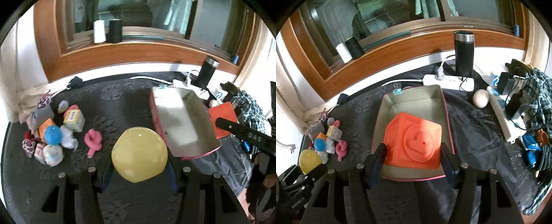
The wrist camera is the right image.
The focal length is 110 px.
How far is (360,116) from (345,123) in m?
0.085

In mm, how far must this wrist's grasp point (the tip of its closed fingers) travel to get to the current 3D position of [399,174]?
146

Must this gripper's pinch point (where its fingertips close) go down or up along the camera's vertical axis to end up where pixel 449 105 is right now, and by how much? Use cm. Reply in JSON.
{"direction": "up", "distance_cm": 7.2}

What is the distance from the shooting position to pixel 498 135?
20.8 cm

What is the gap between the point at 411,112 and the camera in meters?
0.326

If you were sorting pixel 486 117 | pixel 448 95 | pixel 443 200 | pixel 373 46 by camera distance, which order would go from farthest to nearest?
pixel 373 46
pixel 448 95
pixel 486 117
pixel 443 200

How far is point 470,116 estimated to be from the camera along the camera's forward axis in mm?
263

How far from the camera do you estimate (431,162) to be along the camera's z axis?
0.094m

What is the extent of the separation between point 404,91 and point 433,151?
0.249 m

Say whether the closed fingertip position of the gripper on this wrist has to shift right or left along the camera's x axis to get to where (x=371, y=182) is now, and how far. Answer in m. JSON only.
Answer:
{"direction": "left", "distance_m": 0.031}

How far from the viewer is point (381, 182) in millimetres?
226

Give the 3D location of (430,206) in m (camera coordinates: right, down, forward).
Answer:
(0.041, 0.196, 0.169)

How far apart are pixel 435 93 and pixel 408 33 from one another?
0.329 meters

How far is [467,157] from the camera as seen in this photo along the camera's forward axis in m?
0.211

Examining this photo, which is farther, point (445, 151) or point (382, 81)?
point (382, 81)

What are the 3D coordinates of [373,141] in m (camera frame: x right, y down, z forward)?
(-0.089, 0.055, 0.230)

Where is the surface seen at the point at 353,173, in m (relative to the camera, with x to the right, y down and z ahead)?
(-0.044, 0.042, 0.062)

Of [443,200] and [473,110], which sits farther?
[473,110]

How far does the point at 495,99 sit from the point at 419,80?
28.1cm

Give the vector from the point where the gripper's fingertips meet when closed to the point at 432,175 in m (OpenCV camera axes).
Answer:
(0.045, 0.094, 0.081)

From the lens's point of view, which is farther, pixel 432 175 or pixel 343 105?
pixel 343 105

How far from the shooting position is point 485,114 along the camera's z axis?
25.2 centimetres

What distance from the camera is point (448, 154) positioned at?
9.1 cm

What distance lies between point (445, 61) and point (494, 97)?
31.6 centimetres

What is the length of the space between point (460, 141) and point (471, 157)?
0.163ft

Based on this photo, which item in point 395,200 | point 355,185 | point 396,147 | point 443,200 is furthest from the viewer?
point 395,200

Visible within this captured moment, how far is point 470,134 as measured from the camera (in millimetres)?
237
